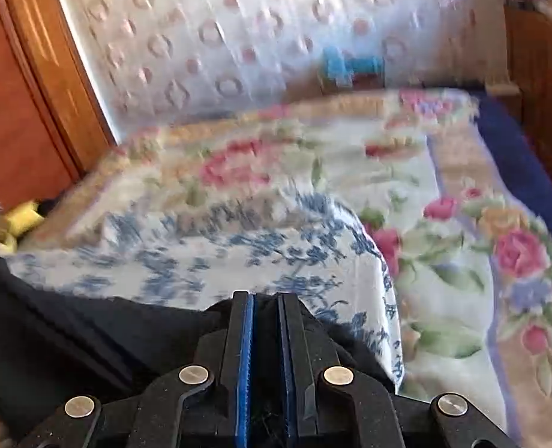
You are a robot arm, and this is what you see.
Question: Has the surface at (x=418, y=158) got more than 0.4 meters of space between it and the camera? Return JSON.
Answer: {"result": true}

